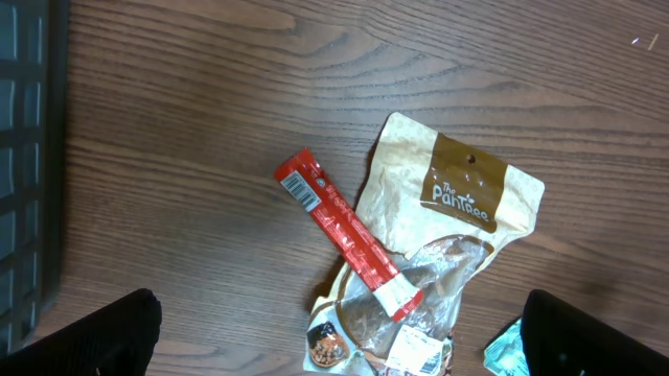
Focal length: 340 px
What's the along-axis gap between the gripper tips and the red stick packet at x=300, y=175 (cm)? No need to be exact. 18
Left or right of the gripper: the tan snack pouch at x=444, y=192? right
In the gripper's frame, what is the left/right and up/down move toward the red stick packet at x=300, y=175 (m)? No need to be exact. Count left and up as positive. (0.03, -0.04)
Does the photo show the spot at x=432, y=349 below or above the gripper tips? below
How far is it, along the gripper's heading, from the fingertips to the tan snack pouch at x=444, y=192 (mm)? 169
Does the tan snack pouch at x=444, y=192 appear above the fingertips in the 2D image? yes
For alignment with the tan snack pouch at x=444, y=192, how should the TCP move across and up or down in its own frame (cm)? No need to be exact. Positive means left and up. (-9, -5)
